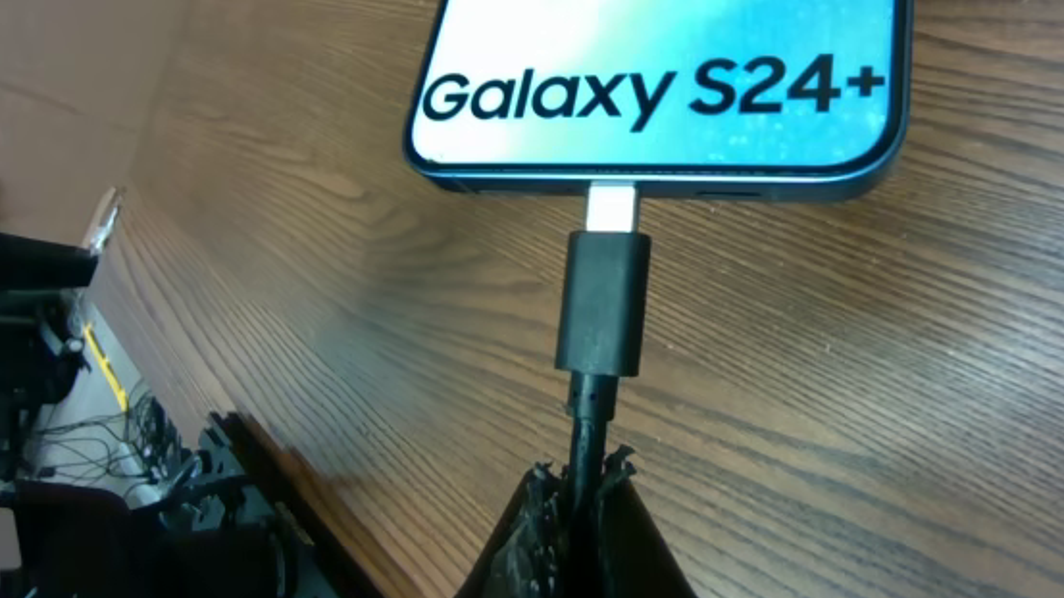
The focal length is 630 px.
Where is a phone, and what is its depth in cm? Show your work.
Position in the image: (678, 62)
Opposite edges: (424, 65), (909, 65)
Span in the image = 909 - 424 = 485 px
Real span ≈ 7.3 cm
Distance from the camera = focal length · real span / span in the image = 630 · 7.3 / 485 = 9.5 cm
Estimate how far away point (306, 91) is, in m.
0.522
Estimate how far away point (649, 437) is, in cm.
28.0
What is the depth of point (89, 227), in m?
0.743
